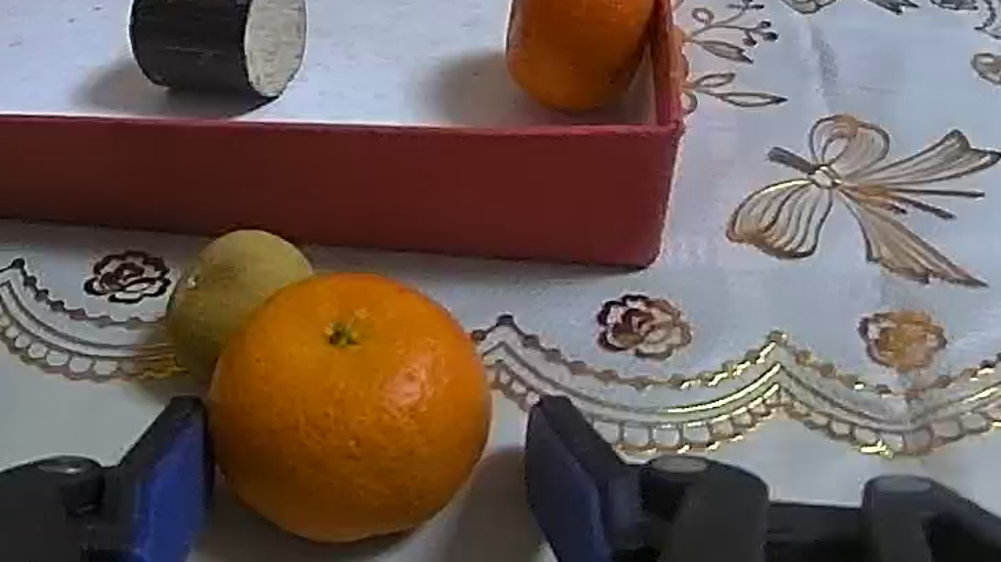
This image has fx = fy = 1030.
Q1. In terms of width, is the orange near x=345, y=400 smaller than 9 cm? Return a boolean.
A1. True

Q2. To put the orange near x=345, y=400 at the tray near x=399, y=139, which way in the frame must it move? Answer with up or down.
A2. up

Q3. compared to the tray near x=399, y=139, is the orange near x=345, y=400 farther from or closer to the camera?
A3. closer

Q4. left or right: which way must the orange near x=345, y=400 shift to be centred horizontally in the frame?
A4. right

